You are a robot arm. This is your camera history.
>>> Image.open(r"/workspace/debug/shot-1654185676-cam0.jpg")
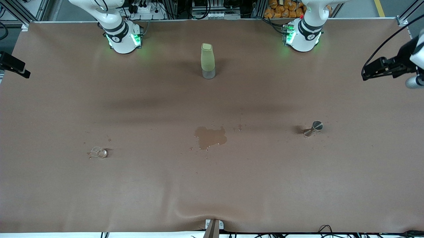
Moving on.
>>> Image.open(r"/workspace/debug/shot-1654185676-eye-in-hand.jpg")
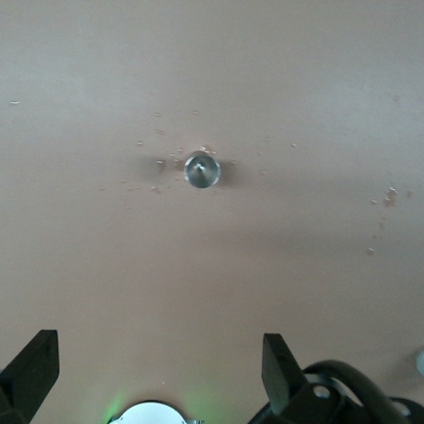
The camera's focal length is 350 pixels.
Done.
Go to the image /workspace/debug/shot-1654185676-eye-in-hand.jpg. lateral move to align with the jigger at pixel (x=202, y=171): Right by 1.5 in.
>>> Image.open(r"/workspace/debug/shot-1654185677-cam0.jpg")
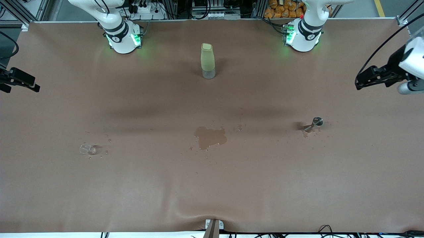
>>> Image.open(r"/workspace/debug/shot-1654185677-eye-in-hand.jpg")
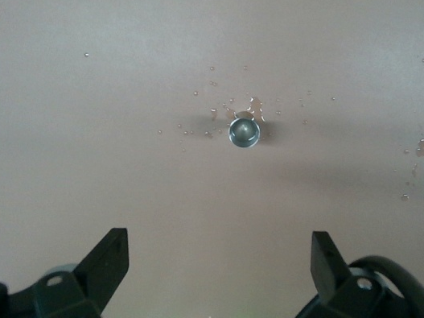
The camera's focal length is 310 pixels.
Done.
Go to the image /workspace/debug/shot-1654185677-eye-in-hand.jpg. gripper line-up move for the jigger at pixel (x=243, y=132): Right by 0.6 in, then up by 1.1 in.
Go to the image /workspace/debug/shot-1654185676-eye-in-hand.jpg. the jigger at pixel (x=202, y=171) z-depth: 19.2 in.
